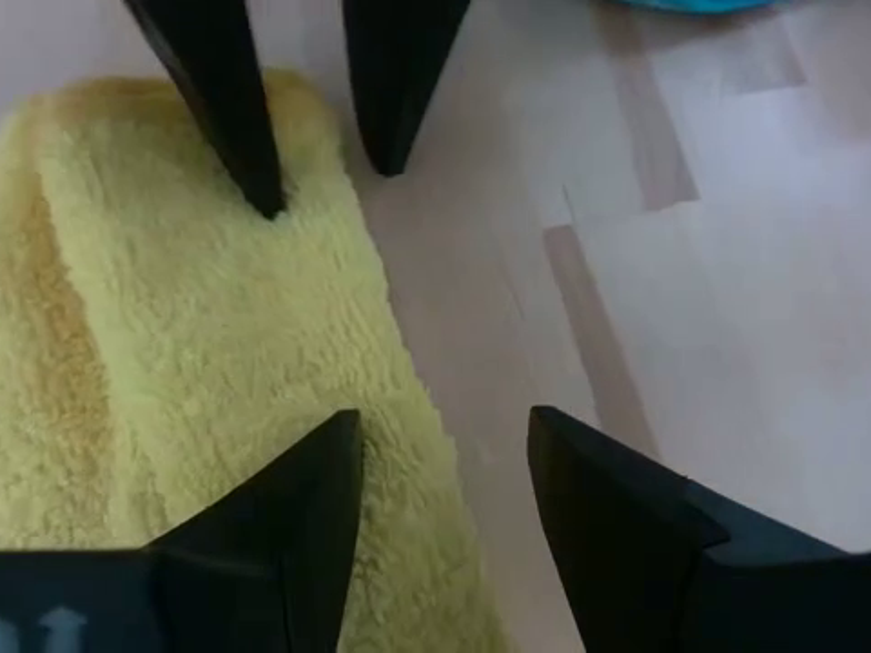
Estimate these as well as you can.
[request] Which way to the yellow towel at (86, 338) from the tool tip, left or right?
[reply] left
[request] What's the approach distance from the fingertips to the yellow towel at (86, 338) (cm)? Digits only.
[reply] 1.3
